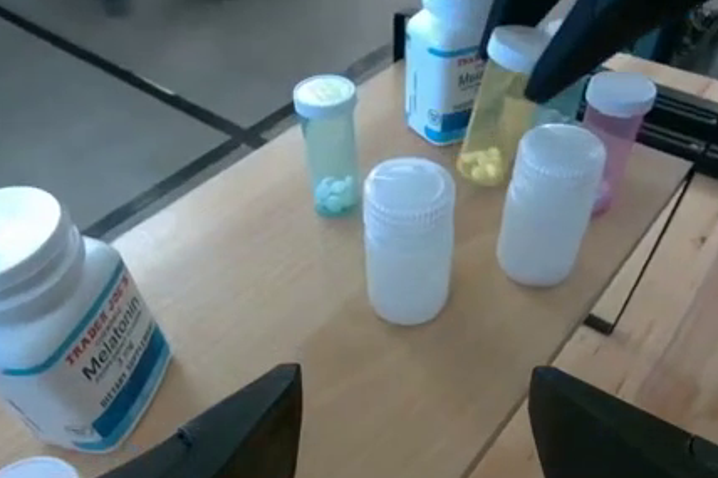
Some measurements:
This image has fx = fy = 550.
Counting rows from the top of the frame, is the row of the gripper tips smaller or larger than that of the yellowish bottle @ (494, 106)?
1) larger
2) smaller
1
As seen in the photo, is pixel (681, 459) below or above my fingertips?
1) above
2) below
2
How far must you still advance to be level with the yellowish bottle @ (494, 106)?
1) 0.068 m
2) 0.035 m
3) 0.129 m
3
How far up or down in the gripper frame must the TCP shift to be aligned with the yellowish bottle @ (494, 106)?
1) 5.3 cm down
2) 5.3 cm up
2
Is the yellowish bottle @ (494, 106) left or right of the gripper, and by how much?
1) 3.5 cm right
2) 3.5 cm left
1
